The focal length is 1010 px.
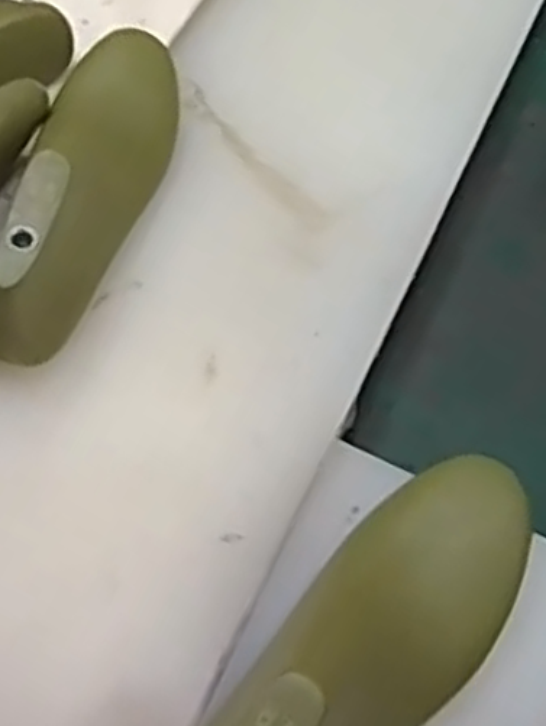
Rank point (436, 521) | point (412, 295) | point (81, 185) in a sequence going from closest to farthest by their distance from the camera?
point (436, 521)
point (81, 185)
point (412, 295)

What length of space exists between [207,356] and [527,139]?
33.8cm

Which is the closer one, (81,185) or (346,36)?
(81,185)

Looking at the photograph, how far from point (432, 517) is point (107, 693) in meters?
0.181

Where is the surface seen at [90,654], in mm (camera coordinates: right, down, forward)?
(-91, 144, 517)

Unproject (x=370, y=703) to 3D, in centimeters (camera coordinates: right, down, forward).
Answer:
(4.3, 15.3, 48.2)

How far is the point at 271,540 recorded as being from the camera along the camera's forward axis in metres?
0.552

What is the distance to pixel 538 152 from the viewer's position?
2.528ft

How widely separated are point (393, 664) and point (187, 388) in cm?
18.9

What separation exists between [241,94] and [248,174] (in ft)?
0.239

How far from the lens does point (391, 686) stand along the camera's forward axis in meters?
0.488

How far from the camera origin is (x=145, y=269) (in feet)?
2.067

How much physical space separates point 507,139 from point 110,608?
466 mm

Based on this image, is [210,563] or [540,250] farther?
[540,250]

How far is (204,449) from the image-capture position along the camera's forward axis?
571 mm

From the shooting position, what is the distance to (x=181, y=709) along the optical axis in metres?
0.510

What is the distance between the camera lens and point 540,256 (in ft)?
2.374

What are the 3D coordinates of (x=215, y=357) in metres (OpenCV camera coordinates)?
(-0.034, -0.003, 0.599)

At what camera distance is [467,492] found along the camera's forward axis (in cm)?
52.6

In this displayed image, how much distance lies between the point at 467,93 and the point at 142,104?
0.835 ft

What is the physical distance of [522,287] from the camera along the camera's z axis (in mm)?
712

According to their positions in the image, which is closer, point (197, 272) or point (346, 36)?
point (197, 272)

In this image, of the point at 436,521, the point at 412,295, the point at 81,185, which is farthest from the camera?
the point at 412,295
